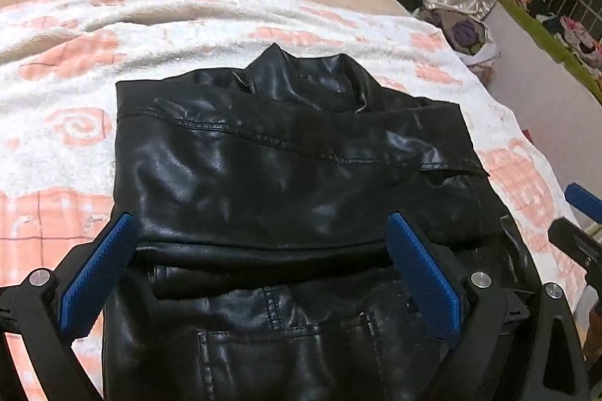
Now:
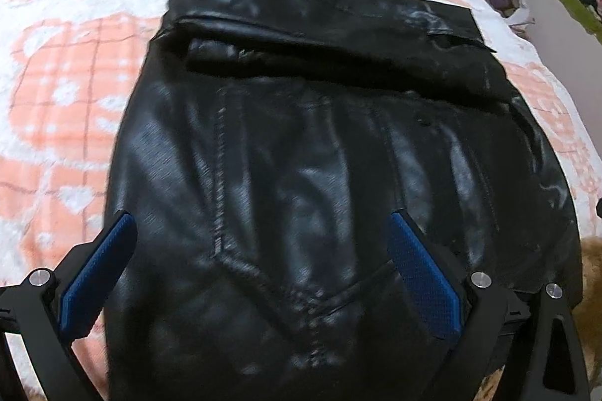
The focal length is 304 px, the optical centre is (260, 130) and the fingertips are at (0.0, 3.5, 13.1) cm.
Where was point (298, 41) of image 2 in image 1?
[282, 260]
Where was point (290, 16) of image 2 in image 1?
[268, 197]
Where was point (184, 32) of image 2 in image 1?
[143, 259]
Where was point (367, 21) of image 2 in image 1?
[356, 173]
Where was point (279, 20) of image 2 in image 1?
[255, 211]
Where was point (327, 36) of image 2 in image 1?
[313, 222]
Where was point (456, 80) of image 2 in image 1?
[451, 237]
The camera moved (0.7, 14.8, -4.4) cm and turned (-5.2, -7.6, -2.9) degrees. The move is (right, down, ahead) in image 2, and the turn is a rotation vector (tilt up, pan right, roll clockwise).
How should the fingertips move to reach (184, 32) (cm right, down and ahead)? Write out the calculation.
Same point in image 1: (143, 259)
Lens distortion: too large to triangulate
Depth: about 23.9 cm
Right of the camera: about -6.4 cm
Down from the camera: about -8.2 cm
From the fingertips = (right, down, depth) - fingertips = (-6.4, -8.2, 23.9) - (0.0, 3.5, 13.1) = (-6.4, -11.7, 10.8) cm
Between the fingers? no
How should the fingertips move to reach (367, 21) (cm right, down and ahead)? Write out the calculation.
Same point in image 1: (356, 173)
Lens distortion: too large to triangulate
Depth: about 30.7 cm
Right of the camera: about 11.8 cm
Down from the camera: about -12.1 cm
From the fingertips = (right, down, depth) - fingertips = (11.8, -12.1, 30.7) - (0.0, 3.5, 13.1) = (11.8, -15.6, 17.6) cm
Between the fingers? no
